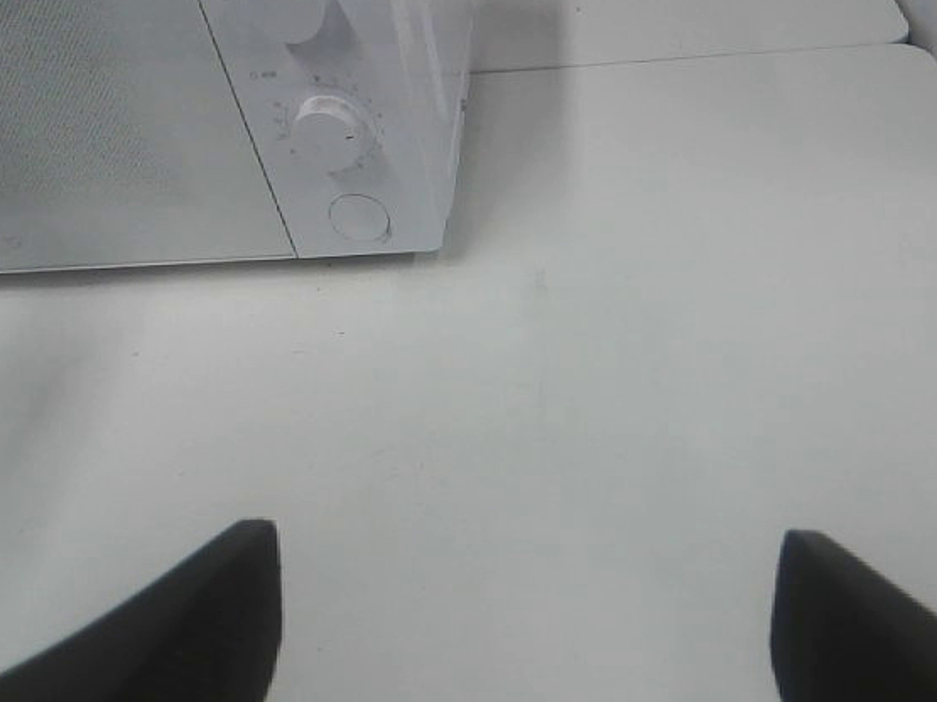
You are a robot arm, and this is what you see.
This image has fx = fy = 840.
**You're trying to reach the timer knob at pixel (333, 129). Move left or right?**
Left for the timer knob at pixel (333, 129).

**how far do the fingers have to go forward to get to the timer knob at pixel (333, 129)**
34.9cm.

